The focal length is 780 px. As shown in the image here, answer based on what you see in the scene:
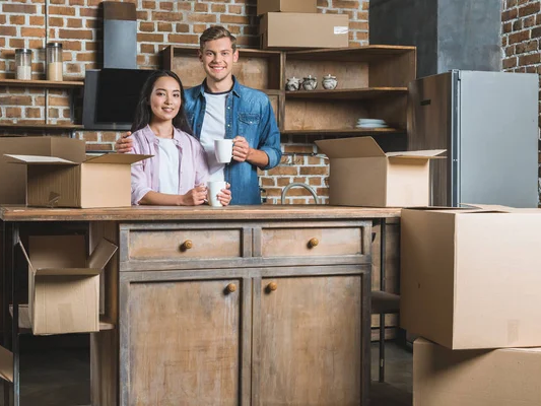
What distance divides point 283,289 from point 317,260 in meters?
0.17

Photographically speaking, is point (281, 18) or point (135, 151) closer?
point (135, 151)

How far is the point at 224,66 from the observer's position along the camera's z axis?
11.6 ft

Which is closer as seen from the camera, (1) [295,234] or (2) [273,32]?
(1) [295,234]

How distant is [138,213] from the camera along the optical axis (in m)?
2.57

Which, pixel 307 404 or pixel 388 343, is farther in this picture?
pixel 388 343

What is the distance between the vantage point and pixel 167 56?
514 cm

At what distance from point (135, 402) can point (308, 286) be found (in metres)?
0.73

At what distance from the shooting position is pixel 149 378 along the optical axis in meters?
2.65

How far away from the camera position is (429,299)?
108 inches

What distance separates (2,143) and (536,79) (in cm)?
294

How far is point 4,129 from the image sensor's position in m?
5.05

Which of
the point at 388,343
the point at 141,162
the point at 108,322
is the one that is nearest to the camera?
the point at 108,322

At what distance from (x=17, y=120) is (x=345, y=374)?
3.10 m

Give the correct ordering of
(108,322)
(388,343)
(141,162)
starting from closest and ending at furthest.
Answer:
(108,322) < (141,162) < (388,343)

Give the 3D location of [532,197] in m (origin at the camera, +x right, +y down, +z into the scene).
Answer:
(1.53, -0.03, 4.56)

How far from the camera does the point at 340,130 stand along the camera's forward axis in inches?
210

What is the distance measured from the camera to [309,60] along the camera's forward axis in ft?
18.4

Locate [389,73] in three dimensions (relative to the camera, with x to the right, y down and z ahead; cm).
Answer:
(84, -91, 552)

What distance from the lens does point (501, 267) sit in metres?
2.63

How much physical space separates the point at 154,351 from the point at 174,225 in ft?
1.42

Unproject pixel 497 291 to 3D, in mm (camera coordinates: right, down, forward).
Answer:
(766, 299, 2632)

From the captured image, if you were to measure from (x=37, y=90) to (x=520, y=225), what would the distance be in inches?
137
